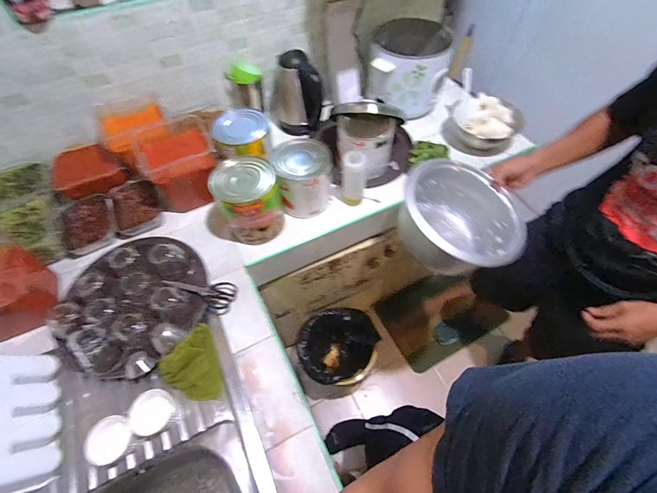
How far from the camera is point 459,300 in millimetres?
1483

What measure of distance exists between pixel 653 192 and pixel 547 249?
236 mm

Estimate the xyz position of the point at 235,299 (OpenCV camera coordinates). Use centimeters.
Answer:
(-21.7, 12.5, 72.8)

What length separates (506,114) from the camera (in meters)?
0.985

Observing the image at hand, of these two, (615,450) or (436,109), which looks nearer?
(615,450)

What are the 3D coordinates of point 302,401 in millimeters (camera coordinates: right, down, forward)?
(-52, 315, 627)

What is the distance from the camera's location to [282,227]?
33.82 inches

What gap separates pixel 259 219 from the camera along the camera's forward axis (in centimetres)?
74.6

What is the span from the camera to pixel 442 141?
1.062m

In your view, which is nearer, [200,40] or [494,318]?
[200,40]

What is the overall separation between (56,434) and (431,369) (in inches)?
54.58

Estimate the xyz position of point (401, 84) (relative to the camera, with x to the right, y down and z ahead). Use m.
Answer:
(0.233, -0.514, 0.986)

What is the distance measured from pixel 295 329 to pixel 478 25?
1.950 metres

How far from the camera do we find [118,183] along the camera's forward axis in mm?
900

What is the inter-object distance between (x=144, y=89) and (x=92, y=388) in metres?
0.813

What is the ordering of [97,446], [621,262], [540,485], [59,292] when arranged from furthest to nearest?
1. [59,292]
2. [621,262]
3. [97,446]
4. [540,485]

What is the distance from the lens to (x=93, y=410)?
2.182 feet

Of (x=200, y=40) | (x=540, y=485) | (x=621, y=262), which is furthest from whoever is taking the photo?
(x=200, y=40)

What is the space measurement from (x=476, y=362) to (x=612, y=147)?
1106mm

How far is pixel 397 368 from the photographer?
148.8 cm

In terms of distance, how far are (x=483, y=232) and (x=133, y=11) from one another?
3.430 ft

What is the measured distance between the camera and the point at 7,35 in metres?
0.717

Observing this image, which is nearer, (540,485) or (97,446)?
(540,485)
